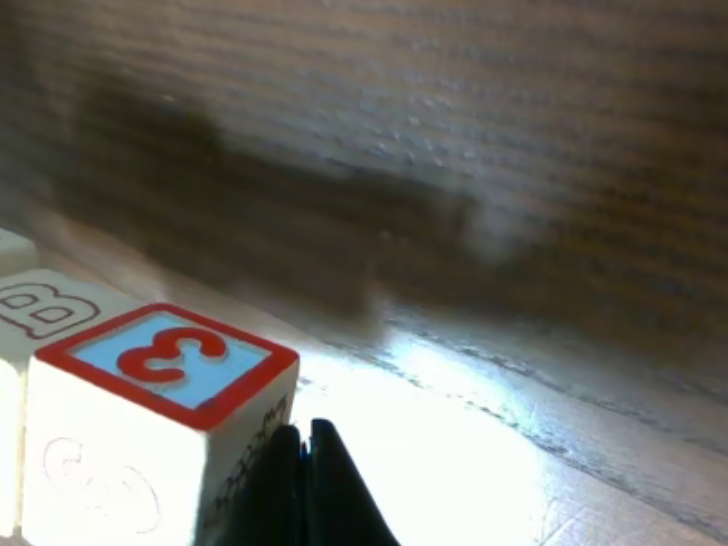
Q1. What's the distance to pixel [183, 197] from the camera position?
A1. About 5.3 in.

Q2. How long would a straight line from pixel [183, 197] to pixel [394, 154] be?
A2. Just about 2.1 in.

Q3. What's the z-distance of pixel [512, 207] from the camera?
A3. 4.4 in from the camera.

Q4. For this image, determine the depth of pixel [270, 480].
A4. That's 2.8 in.

